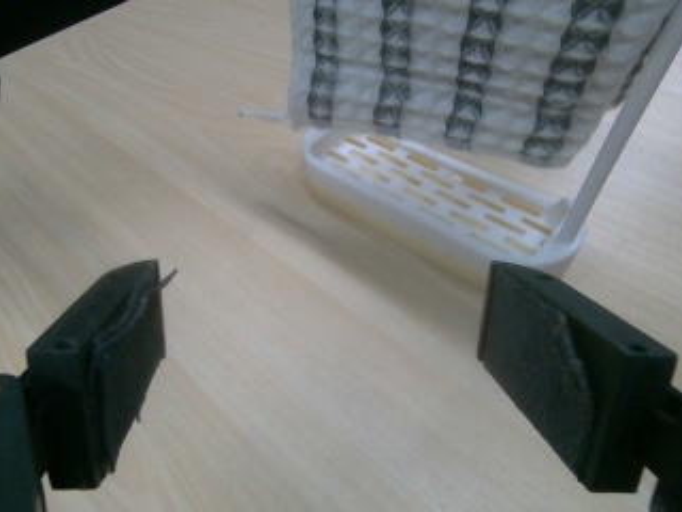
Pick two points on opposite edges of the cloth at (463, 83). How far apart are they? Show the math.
True span ≈ 13.8 cm
Edge pixels: (290, 83), (625, 83)
Span in pixels = 625 − 290 = 335 px
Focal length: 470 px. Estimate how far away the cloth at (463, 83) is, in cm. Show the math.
Depth = focal length × true span ÷ span in pixels = 470 × 13.8 ÷ 335 = 19.4 cm
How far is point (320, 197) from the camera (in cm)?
28.9
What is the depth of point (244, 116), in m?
0.359
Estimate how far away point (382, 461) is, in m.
0.187
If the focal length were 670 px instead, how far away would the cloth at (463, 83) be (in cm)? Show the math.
Depth = focal length × true span ÷ span in pixels = 670 × 13.8 ÷ 335 = 27.6 cm
